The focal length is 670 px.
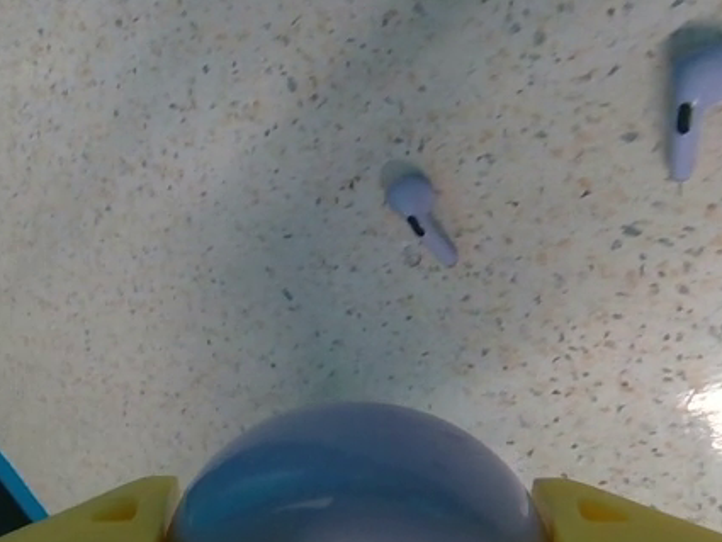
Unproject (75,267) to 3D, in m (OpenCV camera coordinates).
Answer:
(-0.151, -0.002, 0.348)

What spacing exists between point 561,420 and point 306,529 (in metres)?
0.171

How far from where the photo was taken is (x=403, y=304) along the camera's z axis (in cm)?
24.0

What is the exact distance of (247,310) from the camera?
0.288m

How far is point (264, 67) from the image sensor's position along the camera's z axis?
0.228 metres

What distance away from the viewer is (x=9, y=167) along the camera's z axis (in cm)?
34.3

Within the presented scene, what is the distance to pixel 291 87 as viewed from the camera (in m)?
0.226

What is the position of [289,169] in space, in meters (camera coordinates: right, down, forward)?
(-0.026, -0.037, 0.241)

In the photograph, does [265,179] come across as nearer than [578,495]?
No

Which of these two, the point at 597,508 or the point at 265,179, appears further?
the point at 265,179

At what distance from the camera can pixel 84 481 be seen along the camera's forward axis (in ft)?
1.524

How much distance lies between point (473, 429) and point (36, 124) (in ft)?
0.800

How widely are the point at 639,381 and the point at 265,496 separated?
0.161 meters

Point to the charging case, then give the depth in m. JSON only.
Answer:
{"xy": [361, 529], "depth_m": 0.070}

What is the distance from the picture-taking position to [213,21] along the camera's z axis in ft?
0.759

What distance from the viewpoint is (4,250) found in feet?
1.260

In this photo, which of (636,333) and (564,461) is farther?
(564,461)

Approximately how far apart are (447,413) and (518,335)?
0.161 feet
